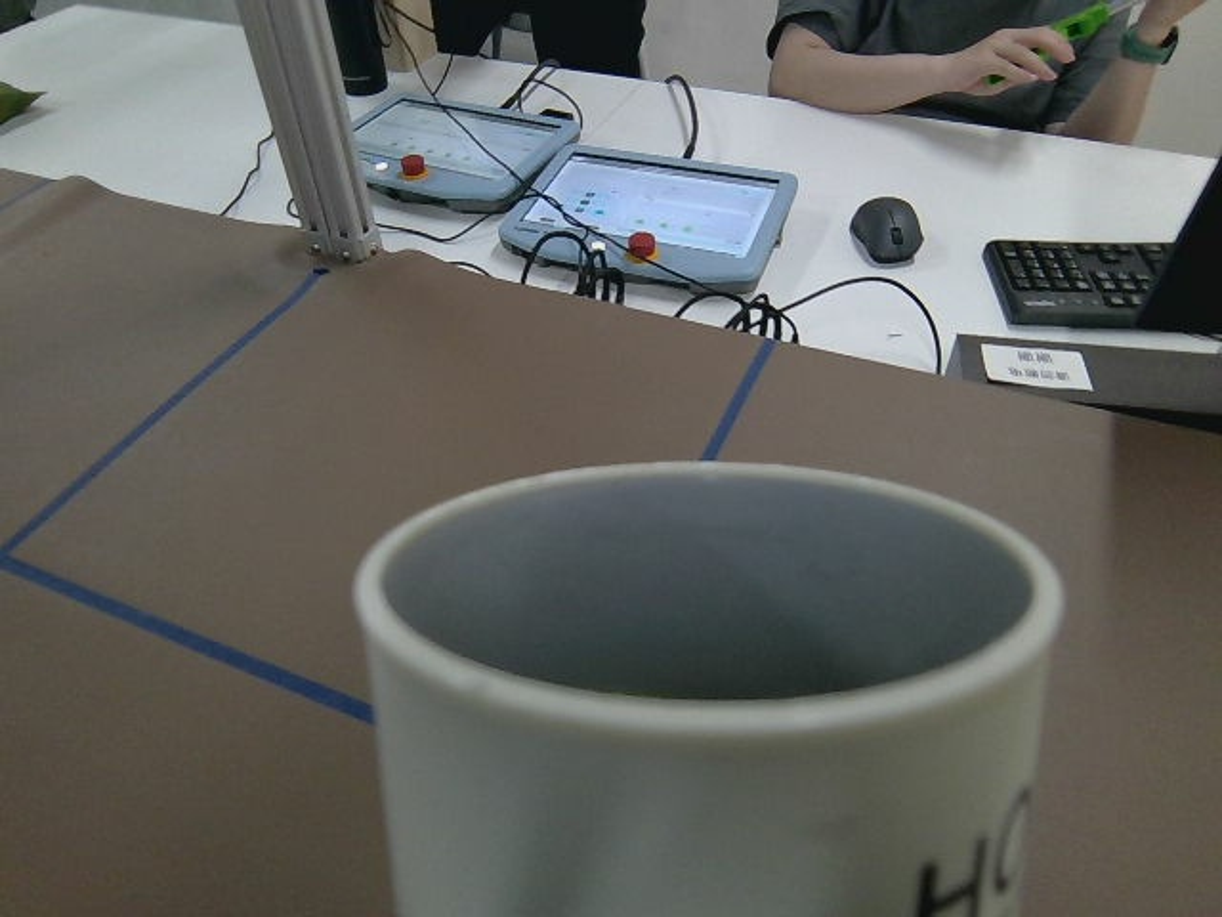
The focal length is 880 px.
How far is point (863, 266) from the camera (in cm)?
96.4
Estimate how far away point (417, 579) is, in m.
0.131
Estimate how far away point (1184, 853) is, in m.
0.410
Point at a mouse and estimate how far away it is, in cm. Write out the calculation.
Location: (884, 224)
Opposite edges: (864, 247), (913, 210)
Apparent span = √((913 − 864)² + (247 − 210)²) = 61 px
True span ≈ 6.6 cm
Distance from the camera = focal length × true span / apparent span = 880 × 6.6 / 61 = 95.2 cm
